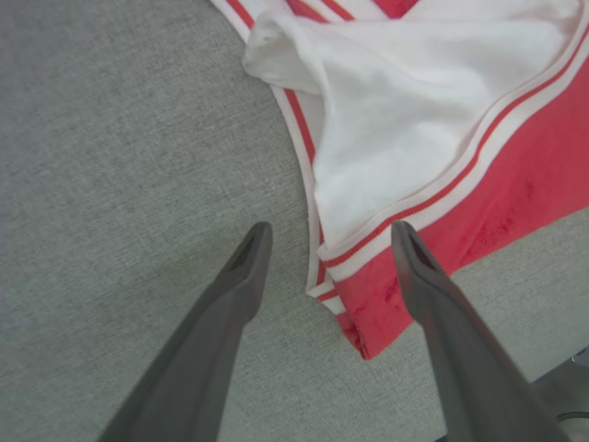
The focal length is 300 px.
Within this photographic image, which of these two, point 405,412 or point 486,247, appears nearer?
point 486,247

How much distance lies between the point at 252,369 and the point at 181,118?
0.394ft

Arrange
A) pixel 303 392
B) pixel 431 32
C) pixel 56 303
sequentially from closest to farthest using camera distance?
pixel 431 32, pixel 56 303, pixel 303 392

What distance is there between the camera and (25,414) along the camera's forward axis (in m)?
0.14

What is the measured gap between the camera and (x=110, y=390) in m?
0.14

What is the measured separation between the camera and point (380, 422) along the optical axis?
0.17m

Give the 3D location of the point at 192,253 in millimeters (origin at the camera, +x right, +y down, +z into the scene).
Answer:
(-43, 14, 133)

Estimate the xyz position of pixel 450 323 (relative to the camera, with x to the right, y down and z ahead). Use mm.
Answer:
(35, 23, 65)

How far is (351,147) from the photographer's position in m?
0.12

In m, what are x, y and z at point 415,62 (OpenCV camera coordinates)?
(0.048, -0.063, 0.112)

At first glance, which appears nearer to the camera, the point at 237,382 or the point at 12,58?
the point at 12,58

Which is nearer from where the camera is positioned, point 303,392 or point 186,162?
point 186,162

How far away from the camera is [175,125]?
12.2 centimetres

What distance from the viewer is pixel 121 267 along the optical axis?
5.18 inches

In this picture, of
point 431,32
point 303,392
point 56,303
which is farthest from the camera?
point 303,392

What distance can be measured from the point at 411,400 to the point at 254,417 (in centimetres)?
9.0

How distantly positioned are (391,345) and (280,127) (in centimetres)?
12.5

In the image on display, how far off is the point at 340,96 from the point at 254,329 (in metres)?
0.11

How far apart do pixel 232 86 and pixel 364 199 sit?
7.2 cm

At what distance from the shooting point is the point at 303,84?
0.12m

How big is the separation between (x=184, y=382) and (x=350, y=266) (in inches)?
3.41

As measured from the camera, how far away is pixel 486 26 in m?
0.11

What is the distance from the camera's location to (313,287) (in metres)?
0.14
